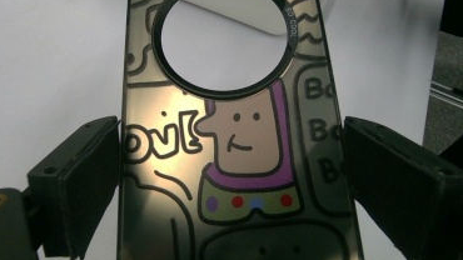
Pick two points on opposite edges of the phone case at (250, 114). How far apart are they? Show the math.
True size ≈ 7.1 cm
Opposite edges: (123, 114), (338, 114)
Apparent size = 338 - 123 = 215 px
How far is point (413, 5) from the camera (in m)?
0.31
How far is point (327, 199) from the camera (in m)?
0.08
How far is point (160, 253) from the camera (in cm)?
7.9
